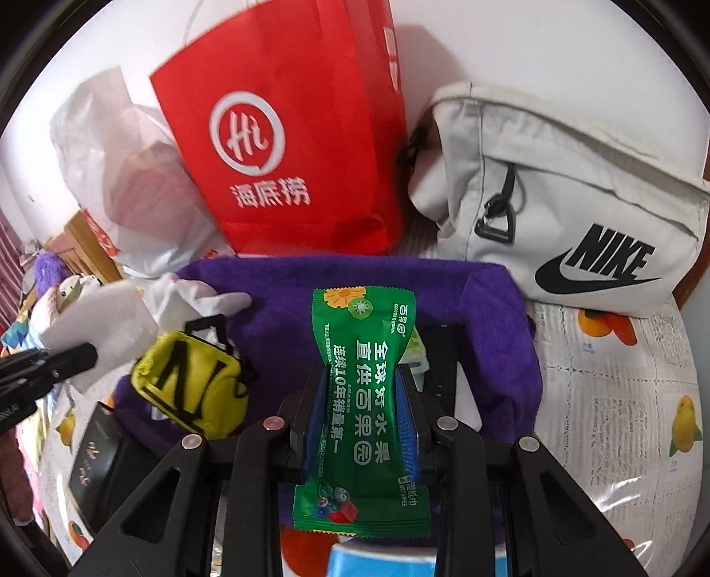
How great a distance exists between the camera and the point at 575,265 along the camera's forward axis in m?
0.169

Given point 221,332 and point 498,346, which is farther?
point 221,332

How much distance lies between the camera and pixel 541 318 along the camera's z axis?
0.707ft

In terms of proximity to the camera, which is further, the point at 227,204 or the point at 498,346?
the point at 227,204

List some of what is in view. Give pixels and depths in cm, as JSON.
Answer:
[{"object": "glossy green wet-wipe sachet", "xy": [364, 408], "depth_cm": 11.2}, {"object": "yellow pouch", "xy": [190, 390], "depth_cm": 18.3}]

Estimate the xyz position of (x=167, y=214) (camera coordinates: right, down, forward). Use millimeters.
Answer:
(-248, -113, 274)

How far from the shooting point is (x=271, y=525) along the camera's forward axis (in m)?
0.043

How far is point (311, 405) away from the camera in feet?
0.291

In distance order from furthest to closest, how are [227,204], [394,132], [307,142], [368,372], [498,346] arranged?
[227,204] → [394,132] → [307,142] → [498,346] → [368,372]

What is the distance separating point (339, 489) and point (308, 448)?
0.118 ft

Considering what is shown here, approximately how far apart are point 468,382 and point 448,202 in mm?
150

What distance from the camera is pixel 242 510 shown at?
0.044 metres

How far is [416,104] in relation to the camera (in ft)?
0.783

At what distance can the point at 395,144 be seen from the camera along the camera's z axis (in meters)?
0.222

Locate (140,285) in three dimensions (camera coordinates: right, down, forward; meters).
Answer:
(-0.371, -0.029, 0.350)

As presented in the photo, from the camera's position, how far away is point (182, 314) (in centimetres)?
22.2

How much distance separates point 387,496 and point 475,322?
13.6 centimetres
